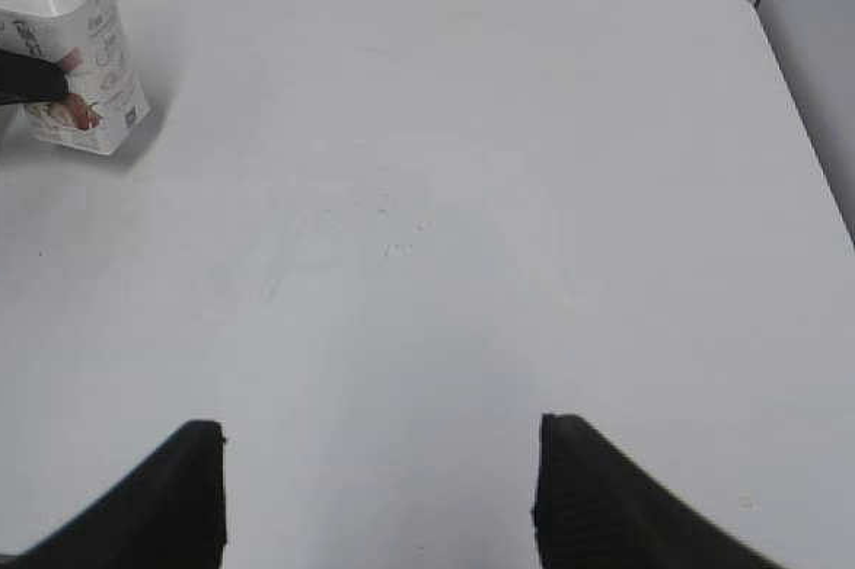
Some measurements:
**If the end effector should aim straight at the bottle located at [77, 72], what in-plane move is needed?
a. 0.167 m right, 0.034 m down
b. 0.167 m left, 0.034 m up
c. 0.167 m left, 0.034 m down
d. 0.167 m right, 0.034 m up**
b

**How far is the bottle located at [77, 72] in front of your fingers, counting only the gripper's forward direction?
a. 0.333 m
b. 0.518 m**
a

